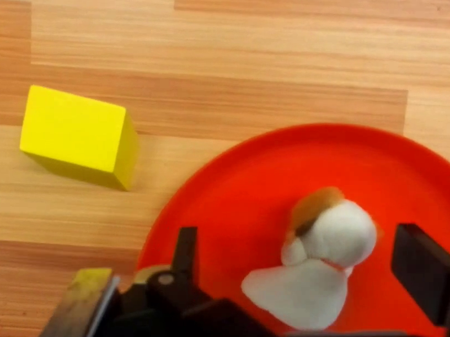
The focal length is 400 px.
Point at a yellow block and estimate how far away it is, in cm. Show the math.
Pixel: (79, 136)
Endpoints: (22, 123), (137, 151)
Span in the image = √((137 - 22)² + (151 - 123)²) = 118 px
Actual span ≈ 5.2 cm
Distance from the camera = focal length × actual span / span in the image = 400 × 5.2 / 118 = 17.6 cm
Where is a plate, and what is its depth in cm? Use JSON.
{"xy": [236, 199], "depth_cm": 21.0}
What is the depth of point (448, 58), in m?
0.20
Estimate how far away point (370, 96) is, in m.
0.21
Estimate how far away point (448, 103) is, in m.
0.21
